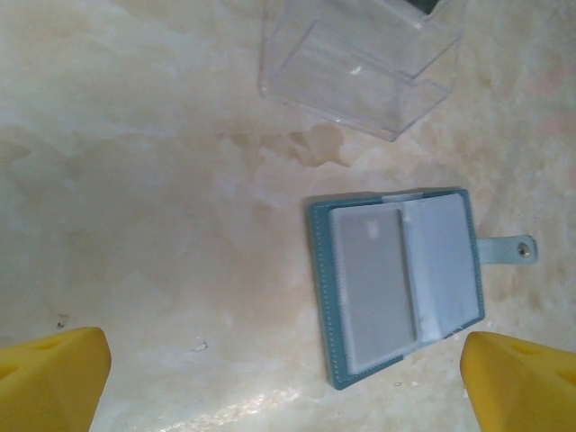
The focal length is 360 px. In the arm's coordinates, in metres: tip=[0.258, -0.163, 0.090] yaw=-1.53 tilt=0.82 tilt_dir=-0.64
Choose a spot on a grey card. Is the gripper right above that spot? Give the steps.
Grey card: pixel (373, 283)
Going straight down, the gripper lands at: (186, 316)
Gap right in the image ≈ 0.109 m
Gap up in the image ≈ 0.014 m
Image right, in the arm's axes = (cos(yaw), sin(yaw)) = (cos(-1.53), sin(-1.53)) = (0.041, -0.999)
Image up, in the arm's axes = (-sin(yaw), cos(yaw)) = (0.999, 0.041)
Move = gap right × image right + gap up × image up = 0.109 × (0.041, -0.999) + 0.014 × (0.999, 0.041) = (0.018, -0.108) m
New position = tip + move = (0.258, -0.163) + (0.018, -0.108) = (0.276, -0.271) m
Length of the move = √(0.018² + (-0.108)²) = 0.109 m
Lined up (within 0.02 m)? 0.109 ≥ 0.02, so no
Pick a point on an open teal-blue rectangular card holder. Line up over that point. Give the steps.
Open teal-blue rectangular card holder: pixel (401, 283)
Going straight down, the gripper lands at: (186, 316)
Gap right in the image ≈ 0.134 m
Gap up in the image ≈ 0.014 m
Image right, in the arm's axes = (cos(yaw), sin(yaw)) = (cos(-1.53), sin(-1.53)) = (0.041, -0.999)
Image up, in the arm's axes = (-sin(yaw), cos(yaw)) = (0.999, 0.041)
Move = gap right × image right + gap up × image up = 0.134 × (0.041, -0.999) + 0.014 × (0.999, 0.041) = (0.019, -0.133) m
New position = tip + move = (0.258, -0.163) + (0.019, -0.133) = (0.277, -0.296) m
Length of the move = √(0.019² + (-0.133)²) = 0.134 m
Lined up before moving (within 0.02 m)? 0.134 ≥ 0.02, so no
